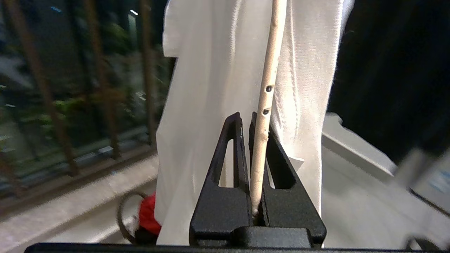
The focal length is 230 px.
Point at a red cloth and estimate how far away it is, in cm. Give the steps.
Position in the image: (149, 223)
Opposite edges: (145, 198), (151, 232)
Size in pixels = sqrt((151 - 145)^2 + (232 - 198)^2) = 35 px
Physical size ≈ 9.8 cm
Distance = focal length * physical size / size in pixels = 230 * 9.8 / 35 = 64.4 cm
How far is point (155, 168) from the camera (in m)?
0.836
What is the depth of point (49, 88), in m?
0.591
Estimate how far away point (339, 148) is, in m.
1.466
